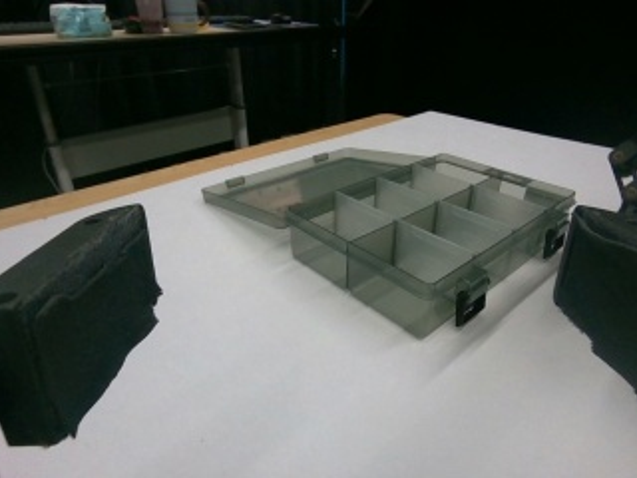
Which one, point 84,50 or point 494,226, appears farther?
point 84,50

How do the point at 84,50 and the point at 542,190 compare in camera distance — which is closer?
the point at 542,190

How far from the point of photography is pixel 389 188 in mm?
362

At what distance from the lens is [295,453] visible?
19.3 centimetres

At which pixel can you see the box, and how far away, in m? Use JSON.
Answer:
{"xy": [423, 239], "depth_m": 0.288}

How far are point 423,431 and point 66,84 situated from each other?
75.73 inches

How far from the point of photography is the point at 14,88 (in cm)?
151.4

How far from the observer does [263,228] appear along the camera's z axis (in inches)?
15.23

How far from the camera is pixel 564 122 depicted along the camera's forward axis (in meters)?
0.884

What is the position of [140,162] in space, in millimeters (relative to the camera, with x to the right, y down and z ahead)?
(-710, -306, 1734)

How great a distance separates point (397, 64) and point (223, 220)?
40.97 inches

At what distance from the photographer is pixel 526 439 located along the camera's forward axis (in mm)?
197

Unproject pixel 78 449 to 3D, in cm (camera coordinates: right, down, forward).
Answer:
(-10.8, 9.5, 19.6)

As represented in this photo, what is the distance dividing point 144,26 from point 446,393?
1.371 meters

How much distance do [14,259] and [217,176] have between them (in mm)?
217

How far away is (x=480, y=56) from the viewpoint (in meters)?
1.027

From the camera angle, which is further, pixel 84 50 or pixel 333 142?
pixel 84 50

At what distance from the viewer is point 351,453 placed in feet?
0.631

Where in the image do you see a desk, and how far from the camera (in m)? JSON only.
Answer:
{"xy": [104, 38], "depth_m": 1.113}
